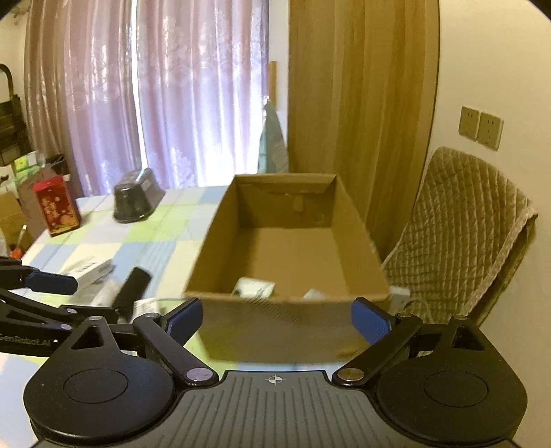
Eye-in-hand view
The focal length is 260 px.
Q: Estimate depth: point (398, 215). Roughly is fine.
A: About 90 cm.
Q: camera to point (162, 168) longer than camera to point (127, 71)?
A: Yep.
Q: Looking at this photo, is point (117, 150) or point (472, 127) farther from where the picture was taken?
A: Point (117, 150).
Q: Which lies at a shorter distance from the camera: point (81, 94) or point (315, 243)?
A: Point (315, 243).
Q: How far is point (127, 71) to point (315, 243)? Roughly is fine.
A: About 151 cm.
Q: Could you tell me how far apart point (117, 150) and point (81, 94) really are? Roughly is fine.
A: About 50 cm.
